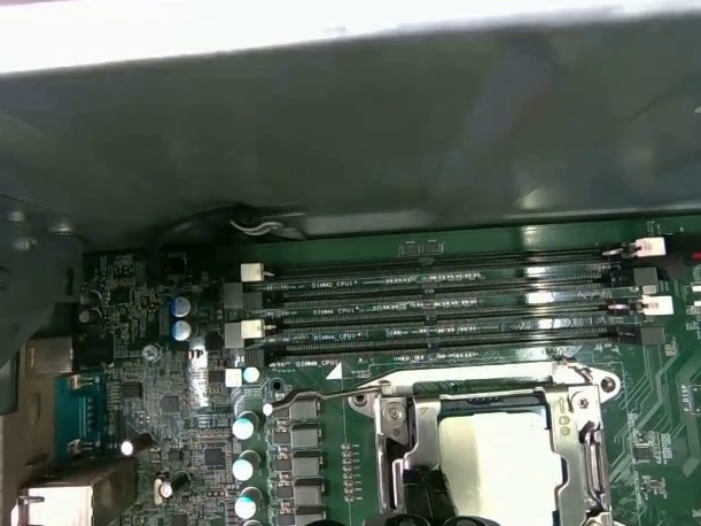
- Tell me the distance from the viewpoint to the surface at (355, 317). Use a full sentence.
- The range from the camera to the surface at (355, 317) is 177 millimeters.
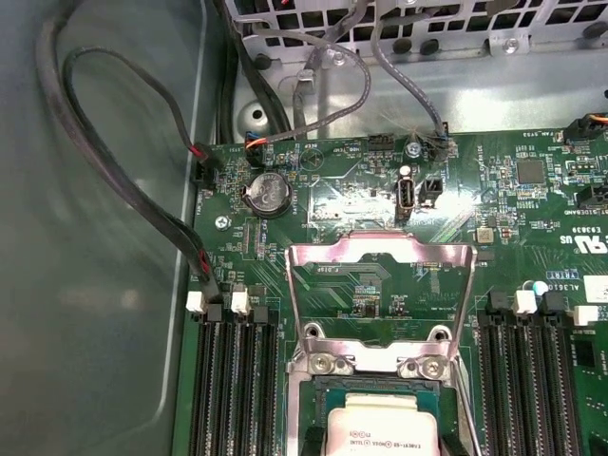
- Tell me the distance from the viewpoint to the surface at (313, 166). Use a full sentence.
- The range from the camera to the surface at (313, 166) is 183 millimeters.
